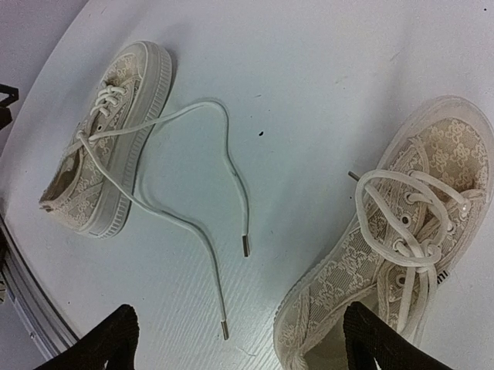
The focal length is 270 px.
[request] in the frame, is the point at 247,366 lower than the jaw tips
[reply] yes
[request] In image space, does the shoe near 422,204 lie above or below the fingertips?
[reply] above
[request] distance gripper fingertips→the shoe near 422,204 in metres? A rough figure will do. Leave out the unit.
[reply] 0.13
